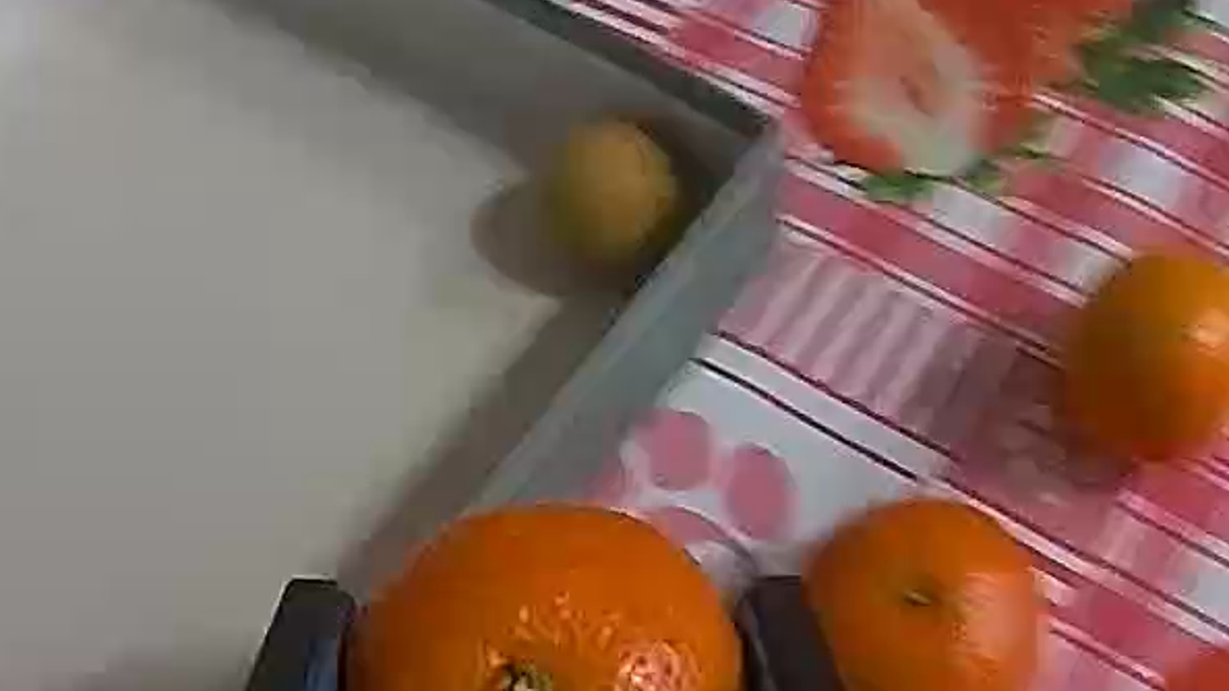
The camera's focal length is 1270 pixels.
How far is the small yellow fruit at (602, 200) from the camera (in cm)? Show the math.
Physical size ≈ 2.4 cm
Endpoints: (561, 242), (658, 145)
Apparent size = √((658 - 561)² + (242 - 145)²) = 137 px
Distance = focal length · physical size / apparent size = 1270 · 2.4 / 137 = 22.2 cm
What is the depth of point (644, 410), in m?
0.213
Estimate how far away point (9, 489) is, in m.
0.231
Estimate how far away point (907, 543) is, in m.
0.165
